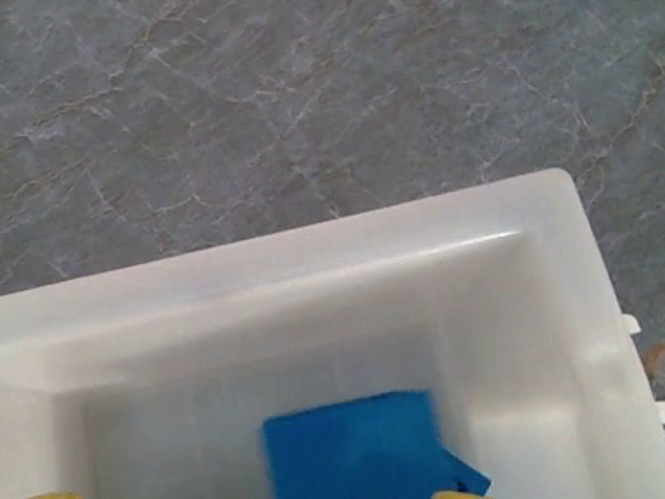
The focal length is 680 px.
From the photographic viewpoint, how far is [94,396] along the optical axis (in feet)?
0.556

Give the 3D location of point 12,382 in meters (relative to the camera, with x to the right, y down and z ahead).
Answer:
(-0.061, 0.025, 0.122)

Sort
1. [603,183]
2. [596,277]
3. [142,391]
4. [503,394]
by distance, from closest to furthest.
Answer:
[596,277] → [503,394] → [142,391] → [603,183]

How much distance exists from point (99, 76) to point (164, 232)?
57 millimetres

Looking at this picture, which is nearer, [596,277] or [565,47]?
[596,277]

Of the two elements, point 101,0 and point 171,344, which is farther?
point 101,0

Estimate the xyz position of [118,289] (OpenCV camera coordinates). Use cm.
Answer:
(-3.6, 0.7, 10.9)

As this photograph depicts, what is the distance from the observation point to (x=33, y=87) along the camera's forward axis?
207mm

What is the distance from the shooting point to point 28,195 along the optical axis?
19.6 cm

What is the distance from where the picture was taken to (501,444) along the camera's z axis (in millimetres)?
153

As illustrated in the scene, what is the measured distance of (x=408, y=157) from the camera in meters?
0.204

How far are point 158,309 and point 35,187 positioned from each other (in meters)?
0.112

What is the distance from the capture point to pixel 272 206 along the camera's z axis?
0.650ft

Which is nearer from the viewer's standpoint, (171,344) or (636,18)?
(171,344)

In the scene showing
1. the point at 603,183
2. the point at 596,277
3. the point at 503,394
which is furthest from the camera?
the point at 603,183

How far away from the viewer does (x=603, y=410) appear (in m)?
0.108

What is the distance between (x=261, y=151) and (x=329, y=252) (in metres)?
0.097

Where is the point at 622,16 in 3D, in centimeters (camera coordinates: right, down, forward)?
(8.8, -7.1, 22.0)

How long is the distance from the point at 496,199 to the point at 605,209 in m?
0.099

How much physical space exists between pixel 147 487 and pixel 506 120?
14.7 cm

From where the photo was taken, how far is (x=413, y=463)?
4.85 inches

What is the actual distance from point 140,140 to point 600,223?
5.36 inches

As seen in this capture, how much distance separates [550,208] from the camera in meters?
0.116
